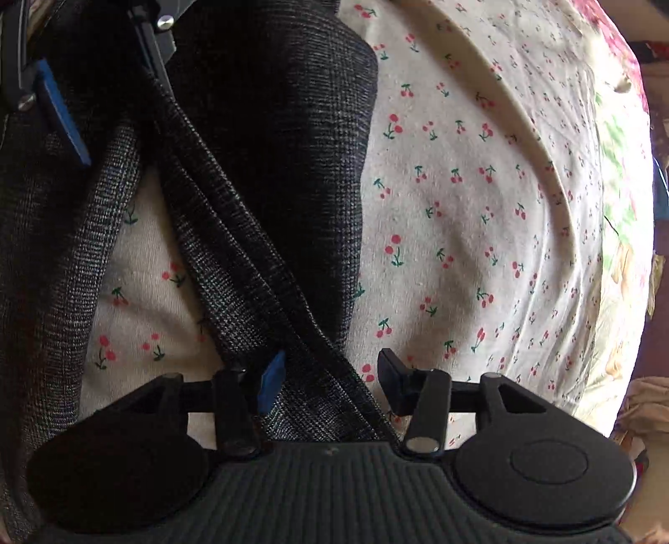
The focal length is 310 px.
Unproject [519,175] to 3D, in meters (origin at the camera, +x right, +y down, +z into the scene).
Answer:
(0.157, -0.087, 0.214)

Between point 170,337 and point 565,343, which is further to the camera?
point 565,343

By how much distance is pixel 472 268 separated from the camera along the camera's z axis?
19.7 cm

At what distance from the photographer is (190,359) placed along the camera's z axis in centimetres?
14.4

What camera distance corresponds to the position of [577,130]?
25.7 cm

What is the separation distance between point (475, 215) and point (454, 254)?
0.112ft

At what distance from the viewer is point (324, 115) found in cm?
12.3

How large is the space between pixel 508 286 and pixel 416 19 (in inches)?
8.63

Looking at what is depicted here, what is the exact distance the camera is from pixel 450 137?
19.3 cm

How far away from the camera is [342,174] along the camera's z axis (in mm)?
134

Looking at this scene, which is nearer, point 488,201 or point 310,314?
point 310,314

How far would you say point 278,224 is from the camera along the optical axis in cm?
13.9

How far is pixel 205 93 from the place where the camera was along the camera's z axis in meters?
0.12

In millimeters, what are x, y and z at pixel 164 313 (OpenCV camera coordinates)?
(-81, 16, 138)

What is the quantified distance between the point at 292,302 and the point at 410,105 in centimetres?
15.1

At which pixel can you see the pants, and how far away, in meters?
(292,146), 0.125 meters

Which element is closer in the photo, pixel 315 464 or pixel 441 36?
pixel 315 464

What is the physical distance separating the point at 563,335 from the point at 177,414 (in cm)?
37.9
